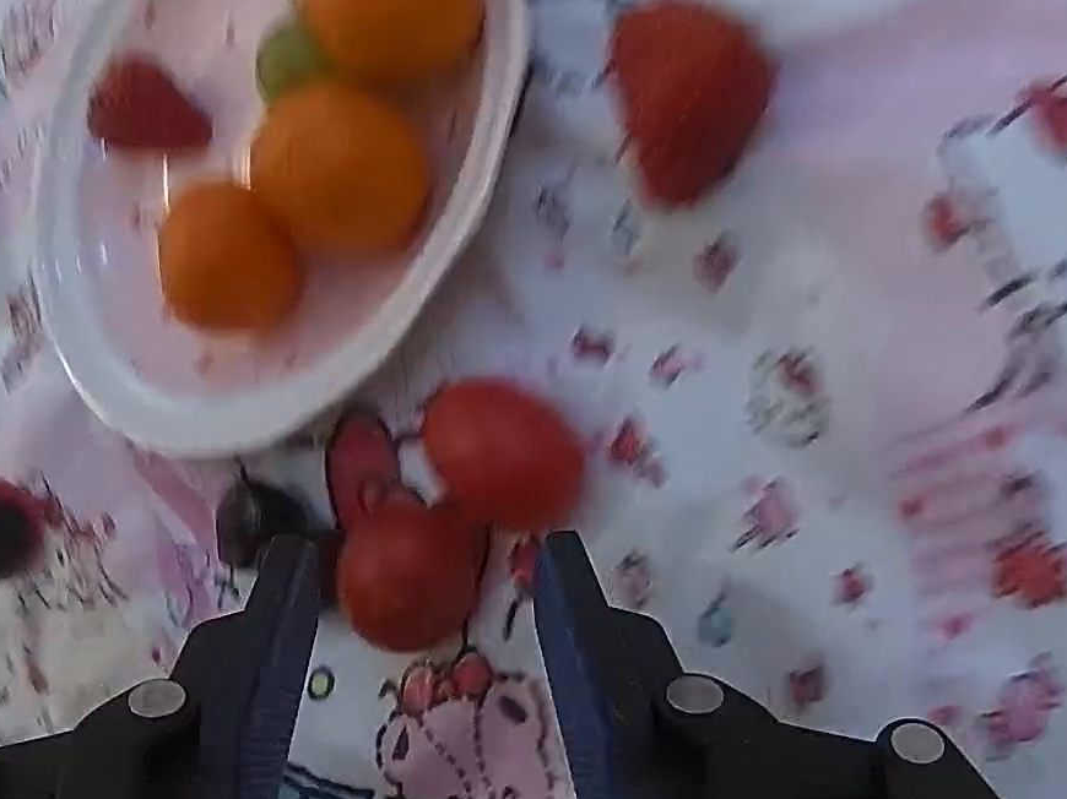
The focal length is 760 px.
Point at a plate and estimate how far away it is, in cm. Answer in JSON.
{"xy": [187, 392], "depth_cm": 21.3}
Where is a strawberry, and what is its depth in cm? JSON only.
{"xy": [139, 110], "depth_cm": 22.7}
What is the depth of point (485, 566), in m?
0.156
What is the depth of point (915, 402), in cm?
10.6
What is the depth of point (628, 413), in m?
0.147
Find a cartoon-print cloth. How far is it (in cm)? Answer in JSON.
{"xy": [1024, 414], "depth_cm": 9.1}
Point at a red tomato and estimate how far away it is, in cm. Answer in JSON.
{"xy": [507, 458], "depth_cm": 14.2}
